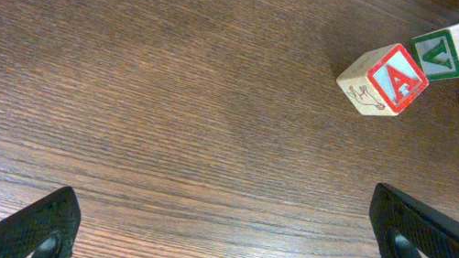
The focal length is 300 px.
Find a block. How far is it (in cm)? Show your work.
Position in the image: (382, 82)
Edge pixels: (353, 105), (412, 60)
Span in the image = √((412 − 353)² + (105 − 60)²) = 74 px
True span ≈ 4.1 cm
Distance from the camera = focal length × true span / span in the image = 300 × 4.1 / 74 = 16.6 cm
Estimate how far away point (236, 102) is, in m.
0.177
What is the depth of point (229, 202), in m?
0.174
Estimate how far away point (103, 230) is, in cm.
16.1
